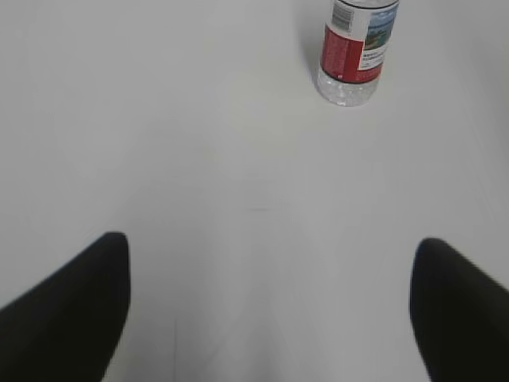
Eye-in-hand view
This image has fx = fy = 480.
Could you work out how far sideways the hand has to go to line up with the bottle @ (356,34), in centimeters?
7.3 cm right
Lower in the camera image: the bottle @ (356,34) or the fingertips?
the fingertips
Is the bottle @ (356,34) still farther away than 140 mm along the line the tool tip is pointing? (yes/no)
yes
